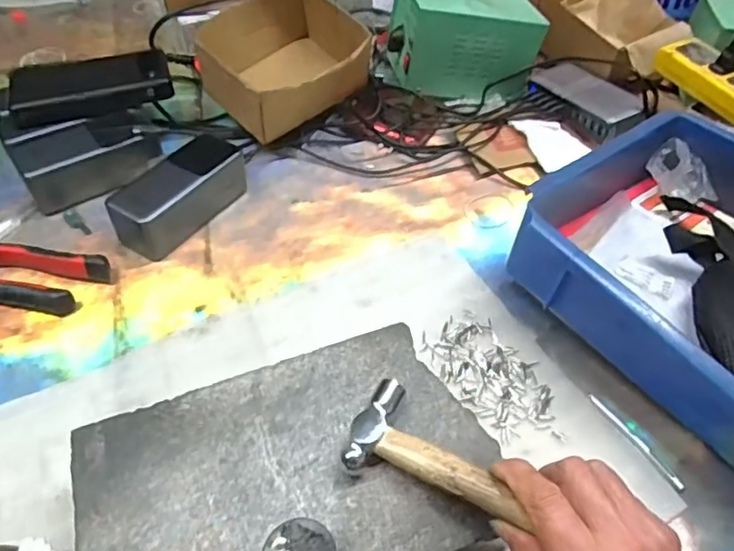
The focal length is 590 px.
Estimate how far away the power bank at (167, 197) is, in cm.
55.4
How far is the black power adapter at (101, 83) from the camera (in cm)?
60.9
